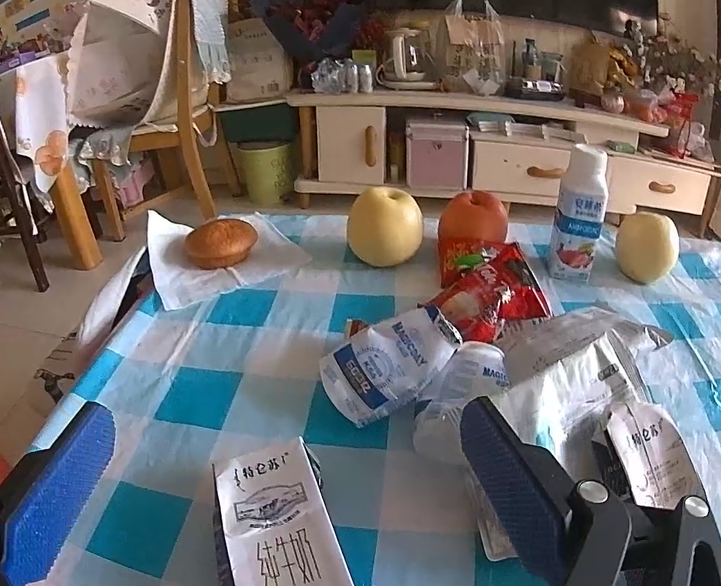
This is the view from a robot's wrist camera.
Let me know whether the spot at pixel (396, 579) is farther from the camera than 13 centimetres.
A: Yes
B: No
A
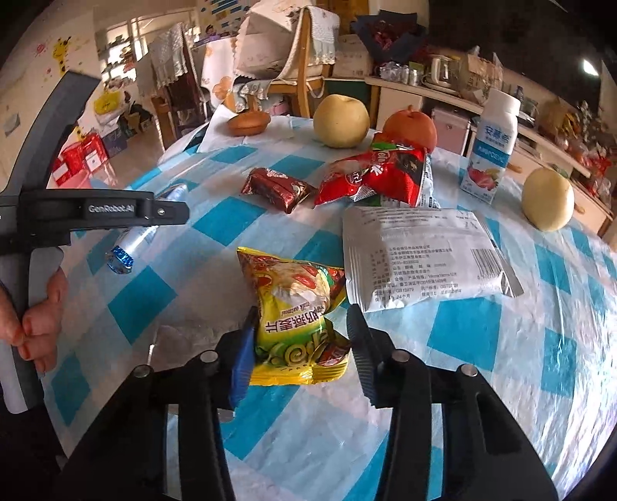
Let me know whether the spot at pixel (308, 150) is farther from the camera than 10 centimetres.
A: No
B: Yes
B
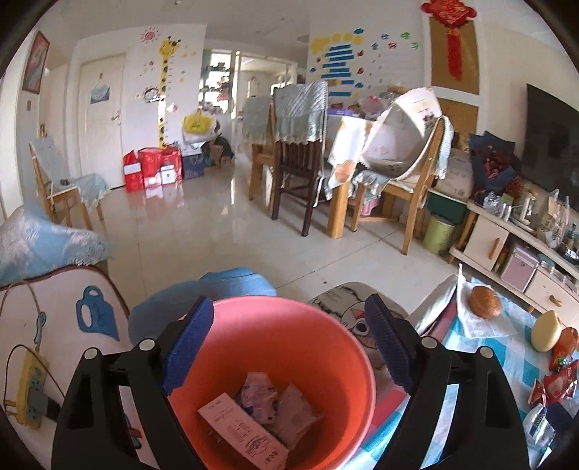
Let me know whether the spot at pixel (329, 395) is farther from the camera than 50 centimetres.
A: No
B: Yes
A
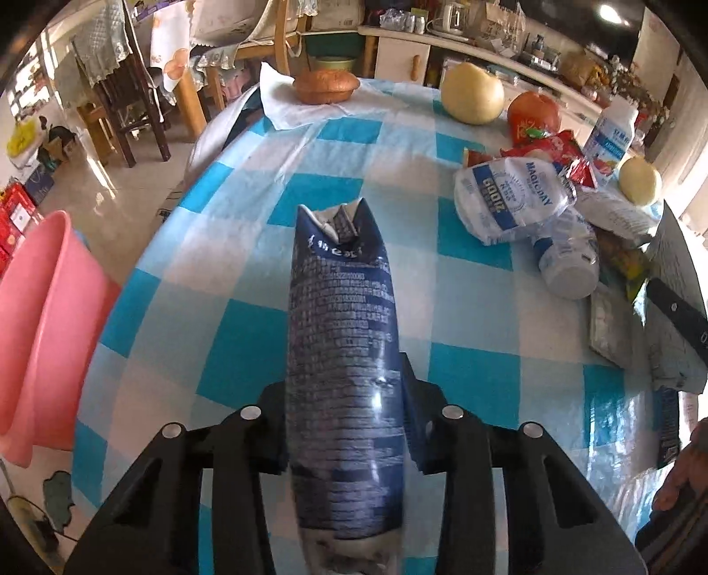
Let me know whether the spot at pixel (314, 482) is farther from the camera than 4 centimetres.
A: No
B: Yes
B
